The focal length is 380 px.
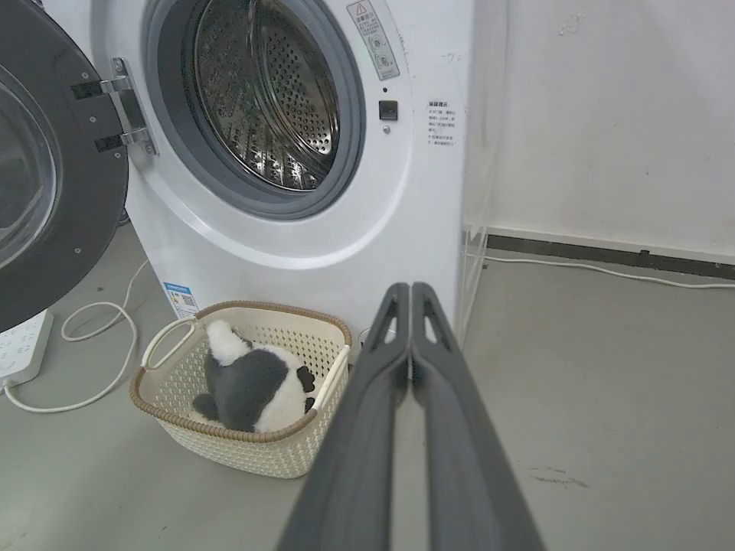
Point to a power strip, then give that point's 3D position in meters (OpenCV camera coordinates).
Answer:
(17, 347), at (-0.754, 0.156, 0.851)

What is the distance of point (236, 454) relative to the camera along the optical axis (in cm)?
53.3

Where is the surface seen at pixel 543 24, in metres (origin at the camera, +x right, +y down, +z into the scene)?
(0.358, -0.516, 0.727)

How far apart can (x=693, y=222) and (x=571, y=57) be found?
0.479 meters

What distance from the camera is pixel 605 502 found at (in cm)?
49.4

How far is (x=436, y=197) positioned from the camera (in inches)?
17.77

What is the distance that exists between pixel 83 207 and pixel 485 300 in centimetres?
77.7

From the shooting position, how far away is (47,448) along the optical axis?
0.665 meters

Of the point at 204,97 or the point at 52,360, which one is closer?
the point at 204,97

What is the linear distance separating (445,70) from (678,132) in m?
0.686

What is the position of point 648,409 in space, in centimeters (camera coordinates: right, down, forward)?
(47.8, 22.9, 59.7)

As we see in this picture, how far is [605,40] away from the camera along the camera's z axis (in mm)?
697

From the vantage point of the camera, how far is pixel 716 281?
2.714ft

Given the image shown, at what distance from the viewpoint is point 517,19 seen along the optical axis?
29.07 inches

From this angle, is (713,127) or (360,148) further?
(713,127)

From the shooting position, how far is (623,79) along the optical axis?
0.719 m

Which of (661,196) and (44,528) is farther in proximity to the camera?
(661,196)

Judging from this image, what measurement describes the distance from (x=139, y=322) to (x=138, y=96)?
54.7 cm
